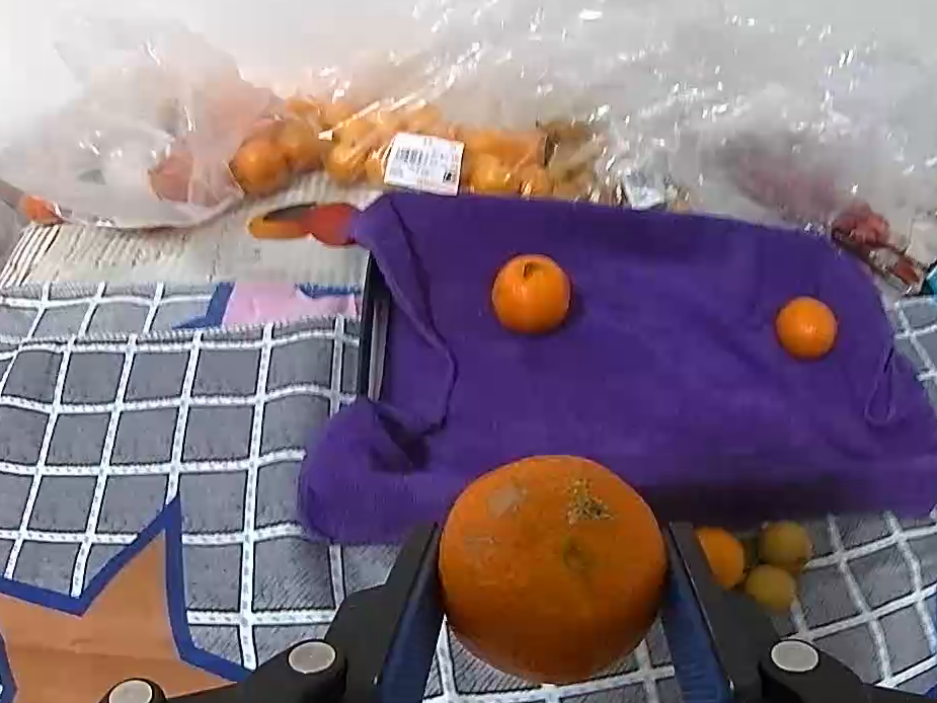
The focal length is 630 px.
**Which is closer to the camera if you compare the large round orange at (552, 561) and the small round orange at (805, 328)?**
The large round orange

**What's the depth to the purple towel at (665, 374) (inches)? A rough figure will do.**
14 inches

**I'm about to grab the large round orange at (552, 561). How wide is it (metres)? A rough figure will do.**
0.04 metres

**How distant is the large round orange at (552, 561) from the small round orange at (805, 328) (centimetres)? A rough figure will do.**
32 centimetres

